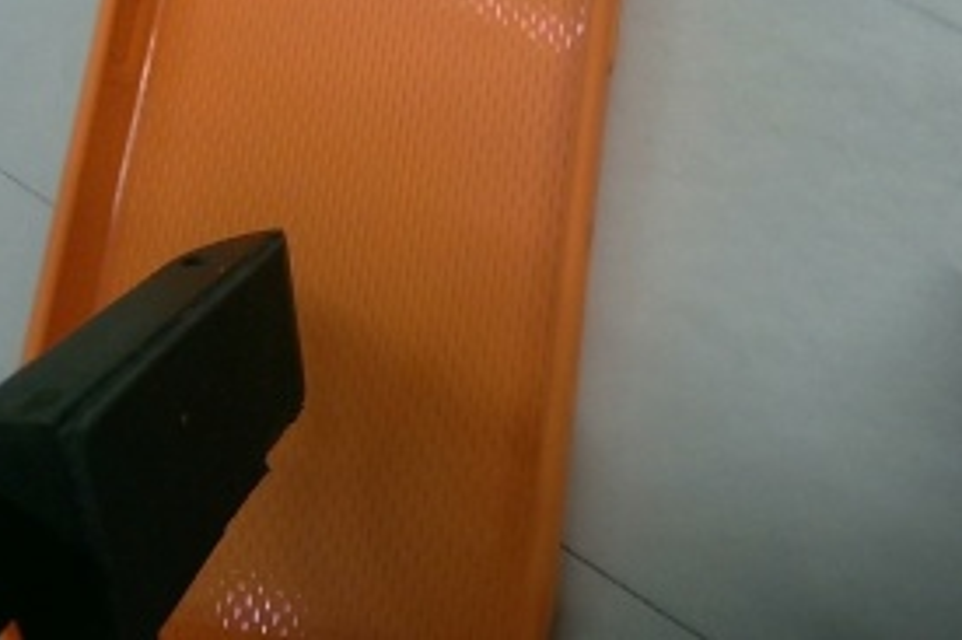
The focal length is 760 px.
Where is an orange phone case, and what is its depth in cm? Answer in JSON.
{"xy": [383, 152], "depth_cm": 11.6}
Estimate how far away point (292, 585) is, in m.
0.103
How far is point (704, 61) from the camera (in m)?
0.114
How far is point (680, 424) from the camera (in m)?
0.105
